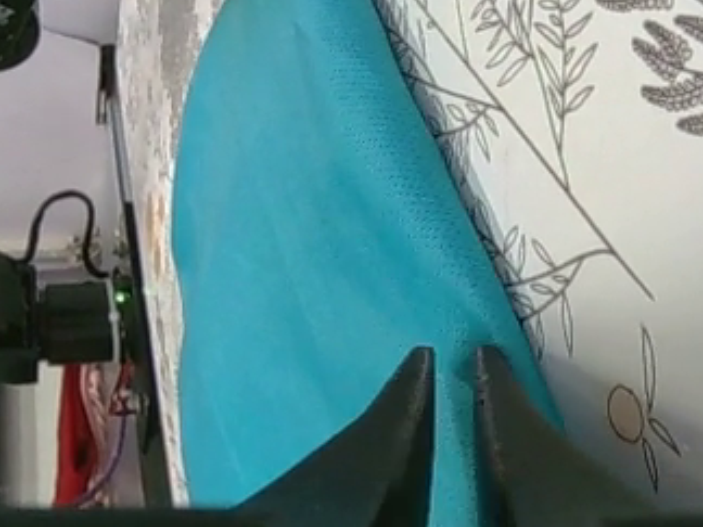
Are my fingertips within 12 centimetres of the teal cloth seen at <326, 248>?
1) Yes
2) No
1) Yes
